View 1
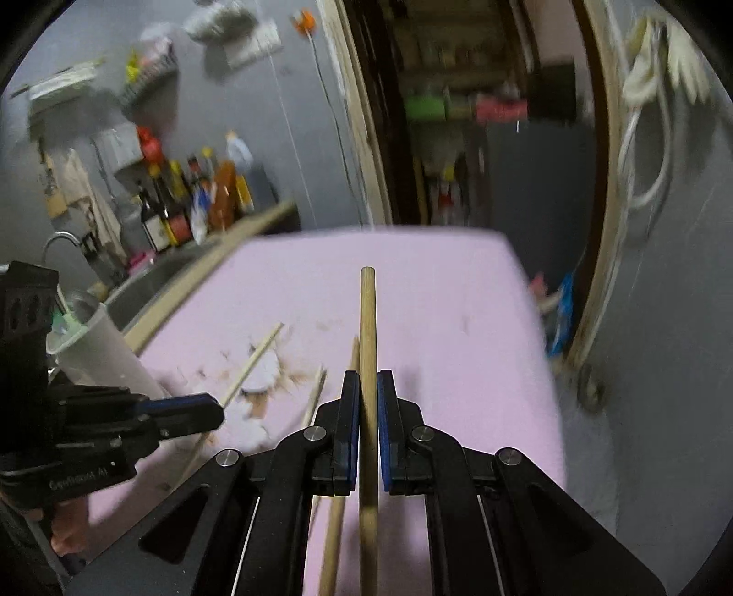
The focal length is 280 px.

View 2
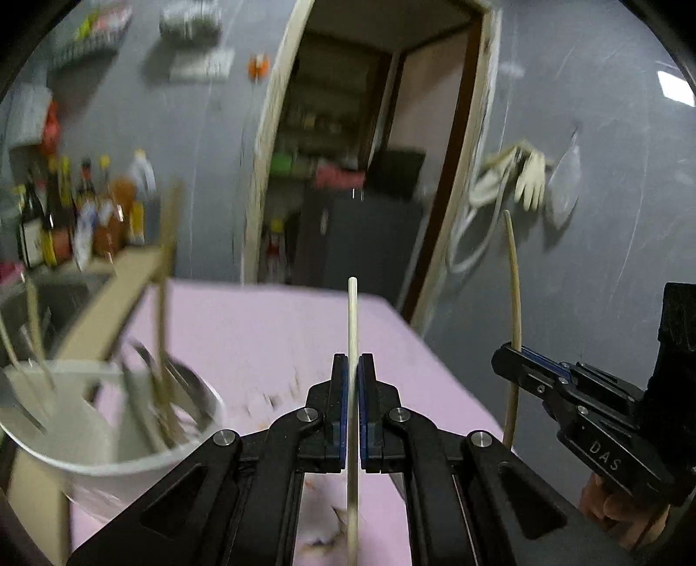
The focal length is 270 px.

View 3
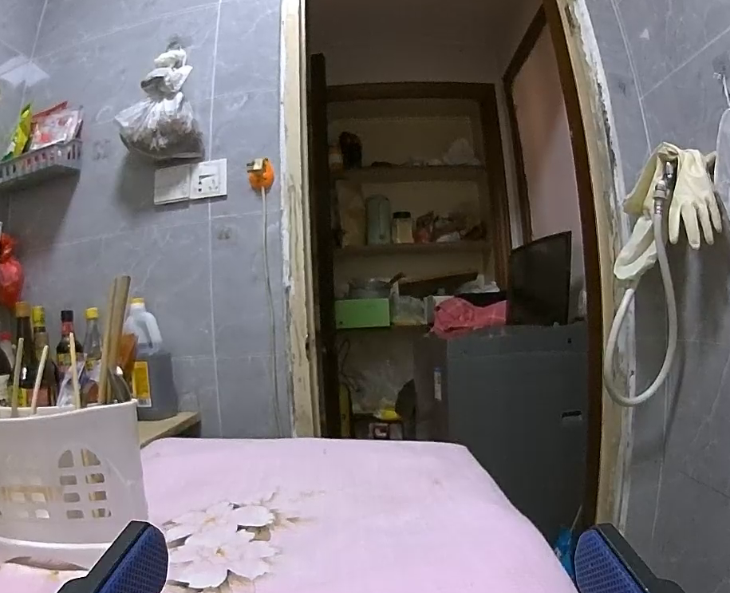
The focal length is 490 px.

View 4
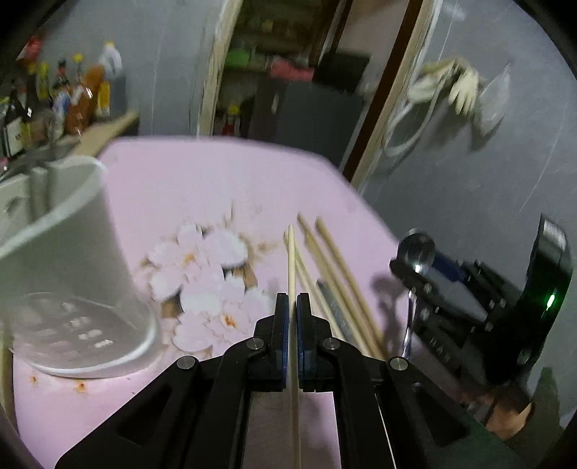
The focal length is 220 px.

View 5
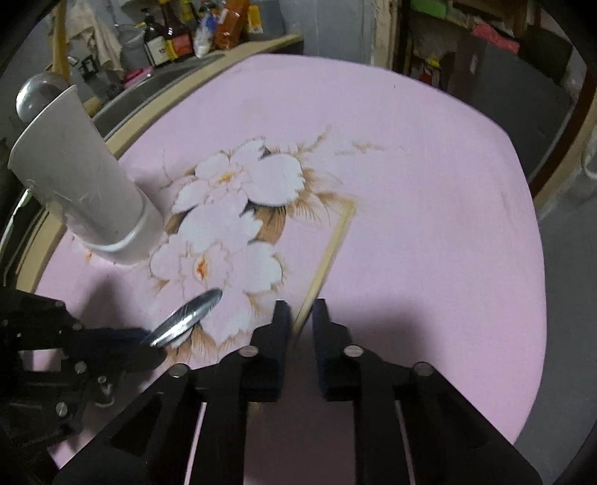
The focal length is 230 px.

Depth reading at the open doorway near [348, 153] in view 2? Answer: 1874 mm
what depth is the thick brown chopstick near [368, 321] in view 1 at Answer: 132 mm
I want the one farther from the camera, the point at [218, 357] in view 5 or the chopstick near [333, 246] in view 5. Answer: the chopstick near [333, 246] in view 5
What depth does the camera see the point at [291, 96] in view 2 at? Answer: 1526 mm
